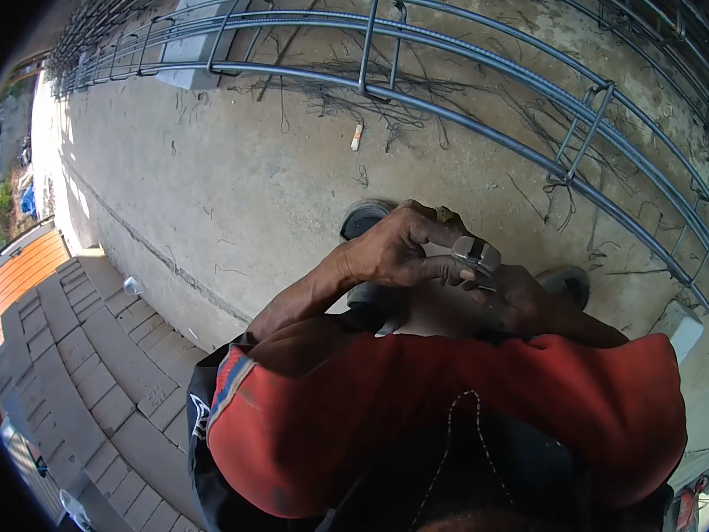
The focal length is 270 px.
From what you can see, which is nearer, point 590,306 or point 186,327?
point 590,306

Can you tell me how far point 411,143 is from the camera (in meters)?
0.375

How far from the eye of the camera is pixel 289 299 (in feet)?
0.962

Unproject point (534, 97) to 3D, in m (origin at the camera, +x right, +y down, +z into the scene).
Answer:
(0.248, -0.243, 0.271)

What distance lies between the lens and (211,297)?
0.776m

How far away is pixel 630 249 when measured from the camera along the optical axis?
288 millimetres

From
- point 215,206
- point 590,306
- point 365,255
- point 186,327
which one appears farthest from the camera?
point 186,327

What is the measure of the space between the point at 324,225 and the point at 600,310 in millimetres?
560

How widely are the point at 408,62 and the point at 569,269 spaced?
41.7 cm

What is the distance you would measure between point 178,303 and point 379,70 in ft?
3.290

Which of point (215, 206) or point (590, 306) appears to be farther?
point (215, 206)

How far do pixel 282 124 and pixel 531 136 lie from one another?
0.404m

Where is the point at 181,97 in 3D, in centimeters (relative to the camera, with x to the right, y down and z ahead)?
(-43.4, -40.1, 46.9)

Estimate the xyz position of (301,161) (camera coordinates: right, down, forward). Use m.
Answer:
(-0.097, -0.185, 0.457)

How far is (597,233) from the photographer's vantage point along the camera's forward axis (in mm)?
313

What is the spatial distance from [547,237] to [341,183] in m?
0.355

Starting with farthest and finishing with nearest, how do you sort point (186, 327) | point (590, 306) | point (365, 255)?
point (186, 327) → point (590, 306) → point (365, 255)

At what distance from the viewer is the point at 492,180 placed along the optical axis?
35.4 cm

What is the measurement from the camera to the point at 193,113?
484 mm

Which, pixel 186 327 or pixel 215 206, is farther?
pixel 186 327

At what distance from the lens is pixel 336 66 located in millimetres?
342

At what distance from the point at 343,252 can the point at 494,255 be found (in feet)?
0.445

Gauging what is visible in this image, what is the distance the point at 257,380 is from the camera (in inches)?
4.30
